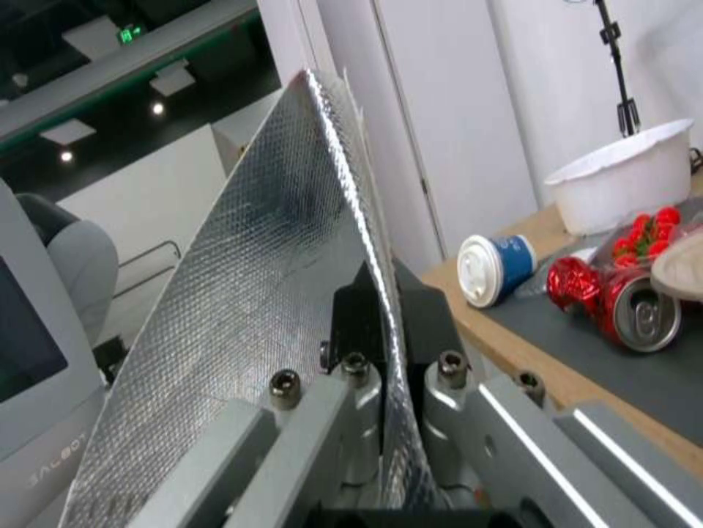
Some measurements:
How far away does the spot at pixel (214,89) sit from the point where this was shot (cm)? Around 517 cm.
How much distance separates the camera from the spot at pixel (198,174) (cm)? 312 cm from the camera.
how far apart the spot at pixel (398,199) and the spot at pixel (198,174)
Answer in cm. Around 234 cm, point to point.
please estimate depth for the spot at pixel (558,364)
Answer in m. 0.36 m.
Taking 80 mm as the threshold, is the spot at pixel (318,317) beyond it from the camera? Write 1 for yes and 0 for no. 1
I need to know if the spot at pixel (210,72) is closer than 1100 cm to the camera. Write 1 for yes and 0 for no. 1
